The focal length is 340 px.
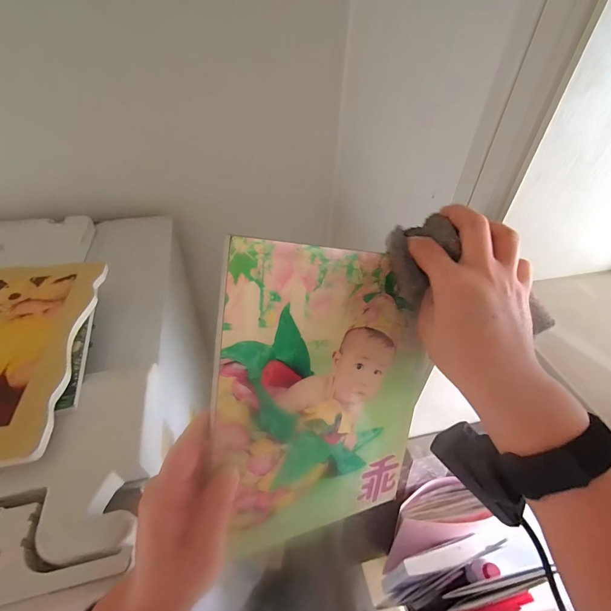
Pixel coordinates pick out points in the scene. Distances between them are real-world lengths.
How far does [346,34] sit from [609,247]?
0.609 metres

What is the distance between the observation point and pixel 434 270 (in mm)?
249

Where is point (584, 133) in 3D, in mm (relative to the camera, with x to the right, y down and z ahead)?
(244, -150, 295)

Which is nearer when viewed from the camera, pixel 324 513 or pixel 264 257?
pixel 264 257

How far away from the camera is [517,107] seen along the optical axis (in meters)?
0.300

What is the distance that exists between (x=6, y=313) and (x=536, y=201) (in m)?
0.654

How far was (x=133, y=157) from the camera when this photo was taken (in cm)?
77.6

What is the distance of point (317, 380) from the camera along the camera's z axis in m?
0.265

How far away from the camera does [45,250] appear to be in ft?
2.056

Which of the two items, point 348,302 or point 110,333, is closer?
point 348,302

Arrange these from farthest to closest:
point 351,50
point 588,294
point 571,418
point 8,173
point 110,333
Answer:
point 8,173 > point 351,50 > point 110,333 > point 588,294 > point 571,418

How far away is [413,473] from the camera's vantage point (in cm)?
72.4

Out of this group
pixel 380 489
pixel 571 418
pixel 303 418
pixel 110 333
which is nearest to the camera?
pixel 571 418

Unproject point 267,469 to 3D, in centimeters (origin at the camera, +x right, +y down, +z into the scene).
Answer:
(-2.9, 12.7, 26.1)

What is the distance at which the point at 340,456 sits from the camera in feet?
0.980

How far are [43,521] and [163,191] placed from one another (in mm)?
742

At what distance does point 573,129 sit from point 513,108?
2.03 inches

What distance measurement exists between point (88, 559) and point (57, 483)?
3.30 inches

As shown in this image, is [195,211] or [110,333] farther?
[195,211]

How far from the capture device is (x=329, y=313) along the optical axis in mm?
256

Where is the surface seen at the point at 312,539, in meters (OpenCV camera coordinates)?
(0.030, 0.998, 1.438)

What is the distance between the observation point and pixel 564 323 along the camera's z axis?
0.389 metres
